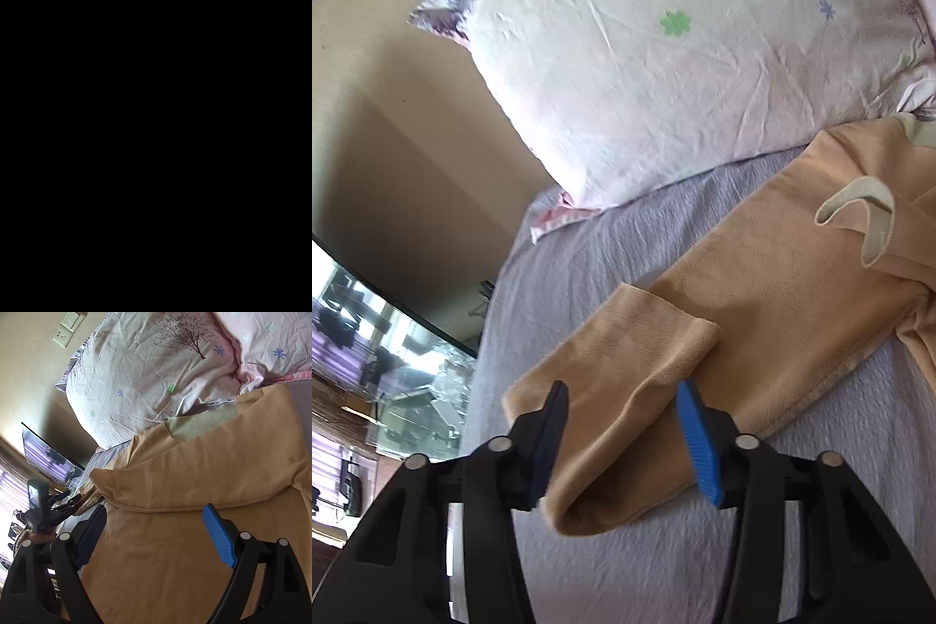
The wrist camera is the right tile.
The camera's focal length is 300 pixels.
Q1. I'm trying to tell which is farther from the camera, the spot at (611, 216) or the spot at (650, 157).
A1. The spot at (611, 216)

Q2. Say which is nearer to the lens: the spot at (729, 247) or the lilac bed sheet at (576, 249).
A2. The spot at (729, 247)

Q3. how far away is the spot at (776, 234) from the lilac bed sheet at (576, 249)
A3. 7.0 inches

